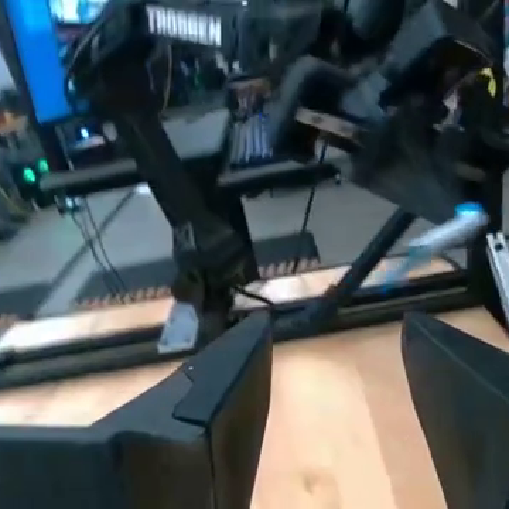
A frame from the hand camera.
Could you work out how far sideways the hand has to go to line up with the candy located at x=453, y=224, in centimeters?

Right 7.6 centimeters

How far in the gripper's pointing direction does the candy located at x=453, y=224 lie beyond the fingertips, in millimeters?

Approx. 152 millimeters

